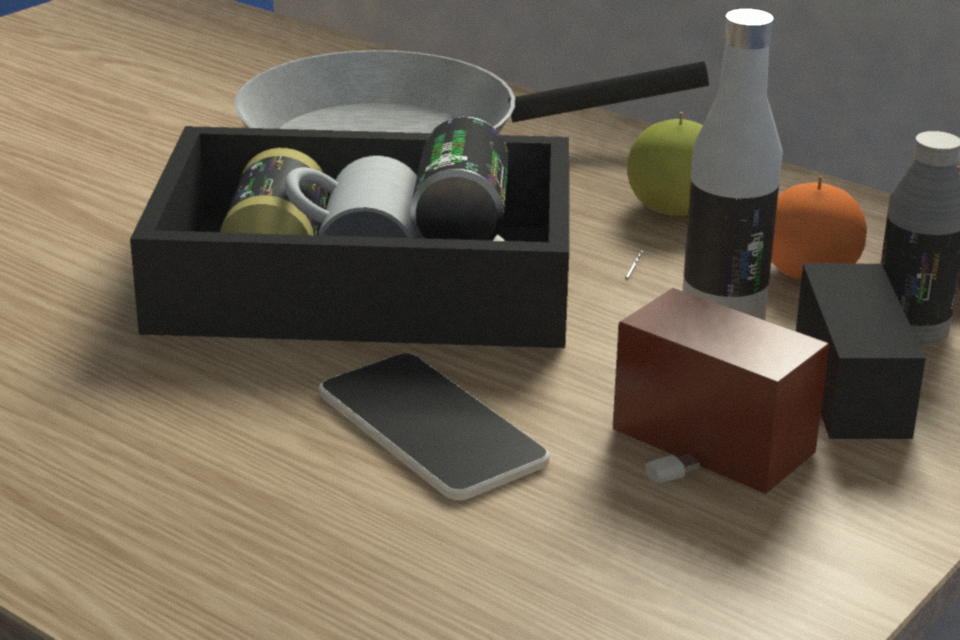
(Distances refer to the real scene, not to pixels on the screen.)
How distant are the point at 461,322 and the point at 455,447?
0.145 metres

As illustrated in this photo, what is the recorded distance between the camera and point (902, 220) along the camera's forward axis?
1.215 metres

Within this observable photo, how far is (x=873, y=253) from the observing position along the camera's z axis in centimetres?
137.5

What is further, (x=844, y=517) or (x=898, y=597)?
(x=844, y=517)

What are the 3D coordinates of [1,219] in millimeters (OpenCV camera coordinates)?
(-380, -80, 1409)

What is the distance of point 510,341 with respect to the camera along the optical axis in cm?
123.8

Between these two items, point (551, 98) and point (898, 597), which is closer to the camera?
point (898, 597)

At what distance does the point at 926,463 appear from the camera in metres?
1.117

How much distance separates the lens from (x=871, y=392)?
1.124m

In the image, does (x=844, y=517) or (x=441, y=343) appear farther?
(x=441, y=343)

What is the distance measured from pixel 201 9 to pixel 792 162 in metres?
0.632

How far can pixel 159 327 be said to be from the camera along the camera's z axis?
124.5 cm

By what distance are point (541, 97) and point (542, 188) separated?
0.543 feet

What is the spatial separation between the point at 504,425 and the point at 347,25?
3.492ft

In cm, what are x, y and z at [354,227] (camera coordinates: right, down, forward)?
(-9.6, -7.1, 136.2)

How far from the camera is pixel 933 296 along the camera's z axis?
1232mm

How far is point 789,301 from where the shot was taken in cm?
130.4
